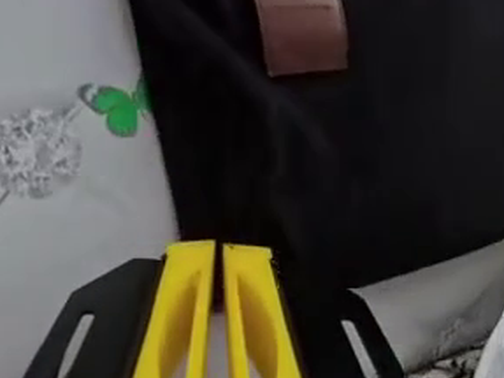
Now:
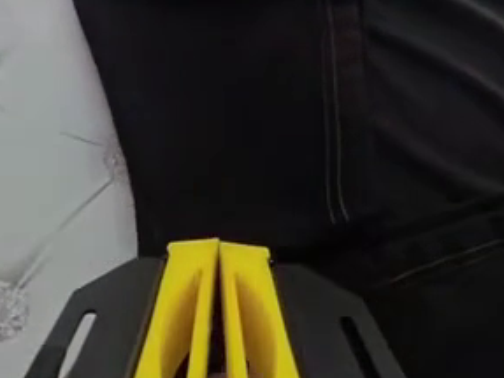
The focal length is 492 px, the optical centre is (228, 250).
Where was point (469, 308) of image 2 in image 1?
out of view
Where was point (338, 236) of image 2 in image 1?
out of view
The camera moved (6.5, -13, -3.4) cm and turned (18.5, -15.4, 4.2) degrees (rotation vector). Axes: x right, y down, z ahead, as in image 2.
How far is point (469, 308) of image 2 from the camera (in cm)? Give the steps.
Same point in image 1: out of view, so can't triangulate
Estimated depth ≈ 25.7 cm
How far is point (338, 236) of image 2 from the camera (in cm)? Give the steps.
Same point in image 1: out of view, so can't triangulate
Estimated depth ≈ 26.1 cm
